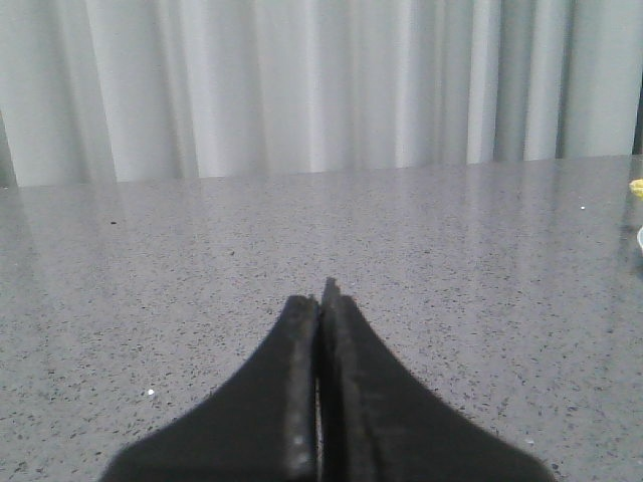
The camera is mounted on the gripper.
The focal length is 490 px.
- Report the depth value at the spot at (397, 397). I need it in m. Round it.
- 0.08 metres
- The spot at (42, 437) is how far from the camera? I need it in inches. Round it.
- 10 inches
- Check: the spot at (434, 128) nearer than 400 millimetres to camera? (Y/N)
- N
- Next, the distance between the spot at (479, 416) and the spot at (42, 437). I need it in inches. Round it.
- 8 inches
